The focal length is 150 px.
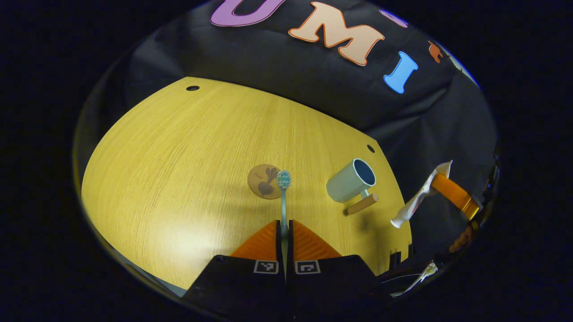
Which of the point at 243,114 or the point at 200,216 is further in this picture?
the point at 243,114

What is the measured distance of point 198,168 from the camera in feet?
0.760

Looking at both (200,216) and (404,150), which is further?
(404,150)

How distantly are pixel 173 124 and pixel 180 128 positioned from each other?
0.105 feet

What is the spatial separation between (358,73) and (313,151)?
480 millimetres

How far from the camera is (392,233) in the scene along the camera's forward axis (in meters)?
0.320

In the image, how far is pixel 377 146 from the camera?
716 millimetres

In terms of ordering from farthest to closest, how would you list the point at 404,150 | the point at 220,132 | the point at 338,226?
the point at 404,150 → the point at 220,132 → the point at 338,226

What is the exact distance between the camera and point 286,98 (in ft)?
1.977

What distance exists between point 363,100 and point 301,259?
29.87 inches

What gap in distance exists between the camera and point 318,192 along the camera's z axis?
0.311m

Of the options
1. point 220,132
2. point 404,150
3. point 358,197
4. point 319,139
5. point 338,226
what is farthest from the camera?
point 404,150

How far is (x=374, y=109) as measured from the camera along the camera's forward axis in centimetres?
60.5

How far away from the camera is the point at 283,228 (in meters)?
0.130

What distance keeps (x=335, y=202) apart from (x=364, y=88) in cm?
60.3

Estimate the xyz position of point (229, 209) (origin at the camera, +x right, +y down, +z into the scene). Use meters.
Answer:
(-0.092, 0.084, 0.212)

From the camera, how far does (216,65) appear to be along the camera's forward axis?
409 mm

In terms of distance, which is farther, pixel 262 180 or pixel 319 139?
pixel 319 139

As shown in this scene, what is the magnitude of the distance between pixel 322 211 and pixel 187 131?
36.8 centimetres

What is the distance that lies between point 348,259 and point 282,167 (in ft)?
0.883

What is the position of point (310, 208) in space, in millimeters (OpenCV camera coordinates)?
(48, 100, 274)

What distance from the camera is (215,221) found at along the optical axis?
0.187 meters

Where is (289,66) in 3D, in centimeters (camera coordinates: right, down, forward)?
(1.5, -44.8, 45.3)
